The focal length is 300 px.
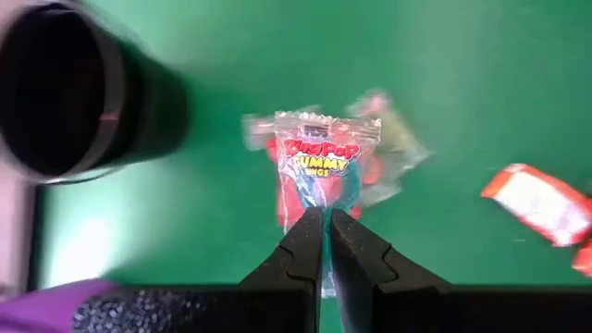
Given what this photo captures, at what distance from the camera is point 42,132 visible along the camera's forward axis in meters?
0.28

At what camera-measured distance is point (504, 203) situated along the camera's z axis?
0.25m

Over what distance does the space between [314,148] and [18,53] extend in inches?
12.39

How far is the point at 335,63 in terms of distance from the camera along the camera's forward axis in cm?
29.1

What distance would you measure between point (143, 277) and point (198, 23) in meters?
0.31

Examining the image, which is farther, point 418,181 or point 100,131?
point 418,181

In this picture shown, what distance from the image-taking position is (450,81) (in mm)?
264

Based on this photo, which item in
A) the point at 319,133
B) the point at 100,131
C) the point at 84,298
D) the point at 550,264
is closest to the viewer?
the point at 319,133

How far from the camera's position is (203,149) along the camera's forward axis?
13.15 inches

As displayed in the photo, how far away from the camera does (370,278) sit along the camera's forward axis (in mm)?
62

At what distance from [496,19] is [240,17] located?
0.24m

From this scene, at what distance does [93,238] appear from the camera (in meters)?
0.38

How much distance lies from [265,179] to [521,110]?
24.0 centimetres

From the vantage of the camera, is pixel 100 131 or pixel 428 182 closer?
pixel 100 131

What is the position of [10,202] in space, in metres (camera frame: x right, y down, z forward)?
(-0.381, 0.043, 0.392)

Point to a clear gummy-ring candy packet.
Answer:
(322, 166)

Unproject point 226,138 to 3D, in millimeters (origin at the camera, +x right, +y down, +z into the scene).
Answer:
(-79, -34, 326)

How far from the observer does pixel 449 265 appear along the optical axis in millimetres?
269
